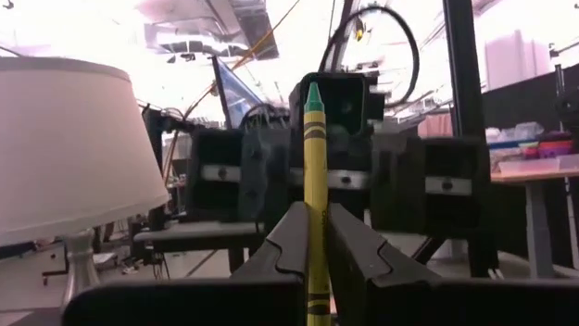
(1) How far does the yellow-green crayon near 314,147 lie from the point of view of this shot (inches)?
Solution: about 4 inches
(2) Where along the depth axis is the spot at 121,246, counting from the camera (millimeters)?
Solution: about 3901 millimeters
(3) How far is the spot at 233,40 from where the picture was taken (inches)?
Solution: about 146 inches
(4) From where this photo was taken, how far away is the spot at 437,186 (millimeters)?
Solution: about 180 millimeters
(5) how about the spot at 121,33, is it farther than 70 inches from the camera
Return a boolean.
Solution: true
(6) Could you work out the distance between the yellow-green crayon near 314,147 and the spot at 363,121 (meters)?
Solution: about 0.11 meters
